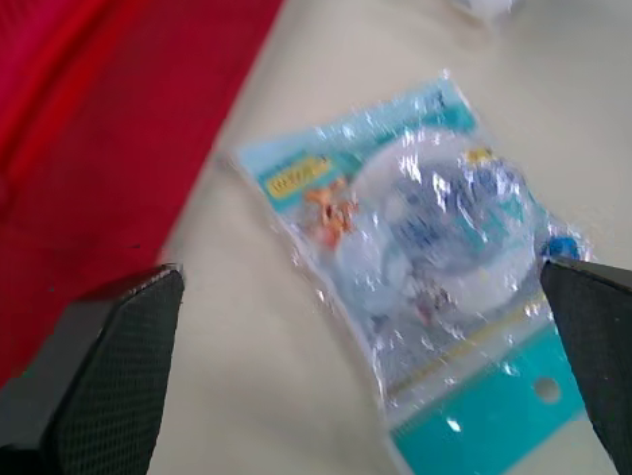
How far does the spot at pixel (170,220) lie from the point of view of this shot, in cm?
Looks like 12.3 centimeters.
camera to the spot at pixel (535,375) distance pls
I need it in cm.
The camera is 12.5 centimeters from the spot at pixel (535,375).
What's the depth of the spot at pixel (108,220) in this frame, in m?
That's 0.117 meters.
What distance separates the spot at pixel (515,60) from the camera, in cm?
Its depth is about 16.5 centimeters.
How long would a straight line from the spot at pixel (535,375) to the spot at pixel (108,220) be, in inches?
4.1 inches or so.
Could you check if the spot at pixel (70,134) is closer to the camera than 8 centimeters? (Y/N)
N
